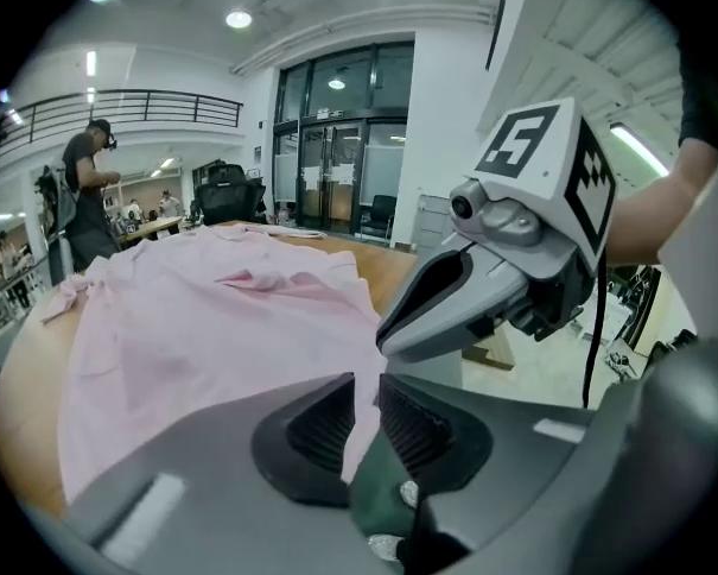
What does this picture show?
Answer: A fisheye view of two grippers at a wooden table with a pink garment spread on it, in a bright indoor workspace with people in the background.
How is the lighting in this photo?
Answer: The room is brightly lit, with several white ceiling lights visible.
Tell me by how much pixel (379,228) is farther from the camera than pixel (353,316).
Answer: 3.13 meters
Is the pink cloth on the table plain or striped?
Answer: Plain
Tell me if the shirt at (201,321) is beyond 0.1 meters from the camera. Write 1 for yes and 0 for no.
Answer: 1
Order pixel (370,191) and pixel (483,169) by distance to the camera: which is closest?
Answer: pixel (483,169)
